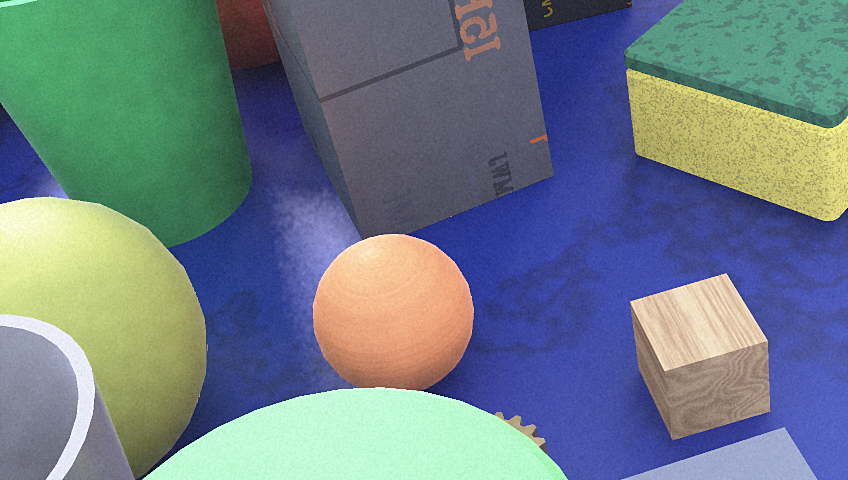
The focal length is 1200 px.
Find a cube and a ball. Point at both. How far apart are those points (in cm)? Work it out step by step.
Cube: at (701, 356), depth: about 28.1 cm
Ball: at (393, 313), depth: about 29.8 cm
Gap in the image plane: about 7.3 cm
Depth gap = 29.8 - 28.1 = 1.7 cm
Total distance = sqrt(gap in the image plane^2 + depth gap^2) = sqrt(7.3^2 + 1.7^2) = 7.5 cm
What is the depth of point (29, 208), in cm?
29.9
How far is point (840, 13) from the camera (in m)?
0.349
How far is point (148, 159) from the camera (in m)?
0.371
